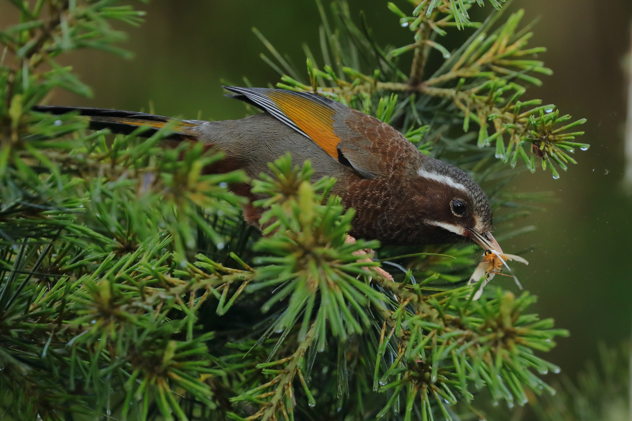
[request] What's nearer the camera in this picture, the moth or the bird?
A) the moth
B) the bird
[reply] A) the moth
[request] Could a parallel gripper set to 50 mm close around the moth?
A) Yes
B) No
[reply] A) Yes
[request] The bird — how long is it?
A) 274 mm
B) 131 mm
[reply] A) 274 mm
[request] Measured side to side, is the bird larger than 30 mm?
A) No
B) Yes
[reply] B) Yes
